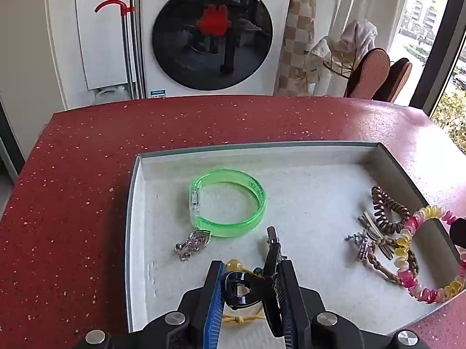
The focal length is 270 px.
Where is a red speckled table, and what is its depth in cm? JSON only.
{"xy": [77, 207], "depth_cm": 23.6}
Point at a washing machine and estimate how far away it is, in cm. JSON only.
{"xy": [215, 18], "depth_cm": 85.7}
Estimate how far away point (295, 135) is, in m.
0.356
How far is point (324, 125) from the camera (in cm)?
38.6
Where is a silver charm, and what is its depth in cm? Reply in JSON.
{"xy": [190, 246], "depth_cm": 21.6}
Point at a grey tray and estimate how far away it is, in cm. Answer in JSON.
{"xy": [132, 250], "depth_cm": 18.8}
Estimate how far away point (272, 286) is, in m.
0.111
